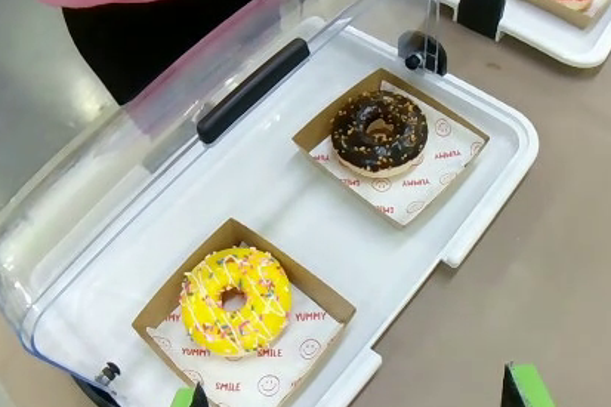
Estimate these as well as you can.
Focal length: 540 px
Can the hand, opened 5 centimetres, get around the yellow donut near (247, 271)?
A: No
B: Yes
A
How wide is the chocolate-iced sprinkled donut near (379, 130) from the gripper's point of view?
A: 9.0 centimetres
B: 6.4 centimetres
A
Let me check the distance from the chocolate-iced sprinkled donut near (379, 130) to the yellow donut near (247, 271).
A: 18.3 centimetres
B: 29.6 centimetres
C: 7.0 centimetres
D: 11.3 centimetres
A
